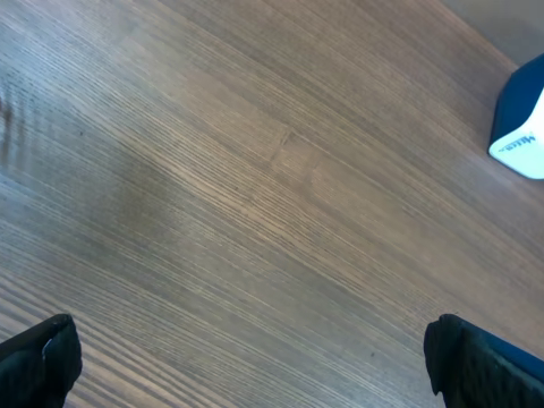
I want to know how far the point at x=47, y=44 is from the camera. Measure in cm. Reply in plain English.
28.0cm, roughly.
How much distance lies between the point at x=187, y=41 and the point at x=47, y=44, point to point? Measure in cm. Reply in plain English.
It's about 11.2cm.
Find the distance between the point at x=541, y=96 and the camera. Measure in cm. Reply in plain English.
It's about 37.9cm away.
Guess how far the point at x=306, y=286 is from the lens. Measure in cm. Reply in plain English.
I'd say 31.3cm.
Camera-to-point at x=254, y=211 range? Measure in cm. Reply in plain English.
Its depth is about 31.1cm.
